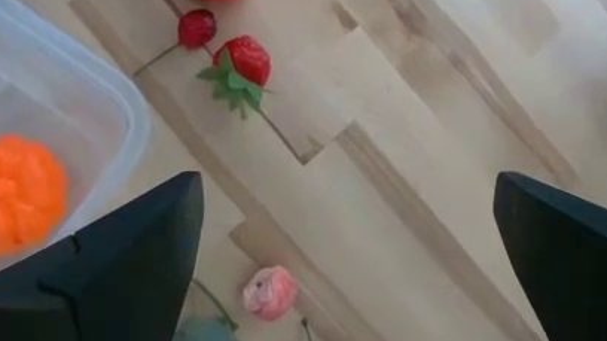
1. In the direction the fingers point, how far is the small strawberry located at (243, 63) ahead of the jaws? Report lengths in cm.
15.5
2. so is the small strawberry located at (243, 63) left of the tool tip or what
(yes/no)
Yes
